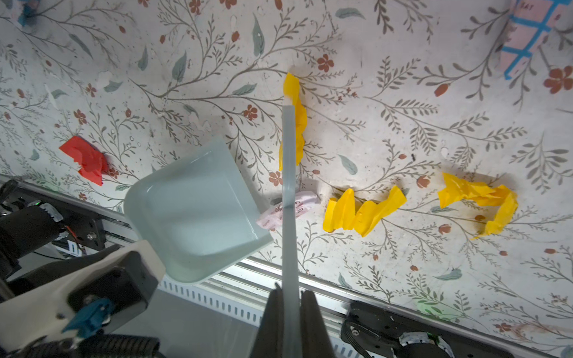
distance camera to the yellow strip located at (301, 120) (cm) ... 21.9
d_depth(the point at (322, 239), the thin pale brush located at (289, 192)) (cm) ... 15.1
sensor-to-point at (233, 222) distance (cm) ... 27.2
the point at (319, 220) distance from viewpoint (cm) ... 25.9
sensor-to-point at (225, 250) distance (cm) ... 27.1
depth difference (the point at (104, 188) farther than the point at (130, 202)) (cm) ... 11.6
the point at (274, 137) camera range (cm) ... 23.8
